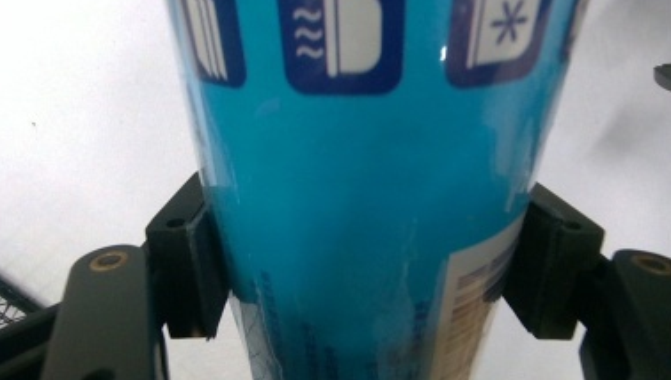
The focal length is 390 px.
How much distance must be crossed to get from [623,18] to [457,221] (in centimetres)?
23.8

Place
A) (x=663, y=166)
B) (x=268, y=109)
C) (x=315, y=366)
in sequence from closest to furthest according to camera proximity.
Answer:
(x=268, y=109) < (x=315, y=366) < (x=663, y=166)

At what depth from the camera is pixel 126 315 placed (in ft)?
0.20

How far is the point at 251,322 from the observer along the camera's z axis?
8.0cm

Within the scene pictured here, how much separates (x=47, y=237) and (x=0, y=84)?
0.325 feet

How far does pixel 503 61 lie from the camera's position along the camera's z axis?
0.164 feet

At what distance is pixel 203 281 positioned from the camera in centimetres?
7.8

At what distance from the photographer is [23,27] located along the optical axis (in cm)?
23.7

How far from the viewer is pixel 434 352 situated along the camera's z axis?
0.08 metres

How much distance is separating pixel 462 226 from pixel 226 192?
0.129 ft

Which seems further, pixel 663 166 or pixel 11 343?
pixel 663 166

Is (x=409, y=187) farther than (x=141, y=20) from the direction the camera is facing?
No

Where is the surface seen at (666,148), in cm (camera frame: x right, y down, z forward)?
(18.4, -2.3, 21.5)

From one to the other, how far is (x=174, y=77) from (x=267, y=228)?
0.20 meters

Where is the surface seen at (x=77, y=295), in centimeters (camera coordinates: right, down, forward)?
(-4.3, 1.8, 6.3)

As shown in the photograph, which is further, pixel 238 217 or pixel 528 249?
pixel 528 249

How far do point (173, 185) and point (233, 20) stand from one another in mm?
196

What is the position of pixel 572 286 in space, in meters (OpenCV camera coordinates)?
(0.049, 0.020, 0.078)

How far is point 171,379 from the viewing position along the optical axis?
0.711 feet

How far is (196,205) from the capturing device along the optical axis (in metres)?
0.08

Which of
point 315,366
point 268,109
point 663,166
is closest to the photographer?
point 268,109

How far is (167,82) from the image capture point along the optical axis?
0.752 ft

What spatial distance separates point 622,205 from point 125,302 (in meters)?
0.25
